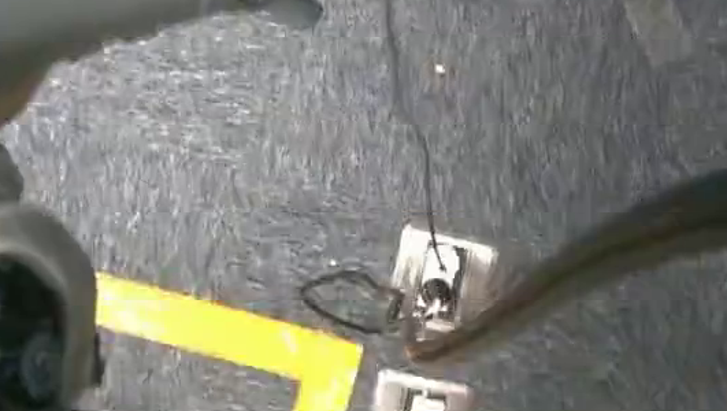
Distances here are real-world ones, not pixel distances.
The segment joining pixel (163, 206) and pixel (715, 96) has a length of seventy centimetres.
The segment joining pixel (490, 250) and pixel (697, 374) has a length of twenty-eight centimetres.
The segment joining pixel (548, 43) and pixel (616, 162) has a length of seventeen centimetres.
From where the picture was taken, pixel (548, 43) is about seventy-one centimetres away.
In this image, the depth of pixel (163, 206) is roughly seventy-four centimetres.
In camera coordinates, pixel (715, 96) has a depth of sixty-nine centimetres.
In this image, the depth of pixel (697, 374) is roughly sixty-eight centimetres.
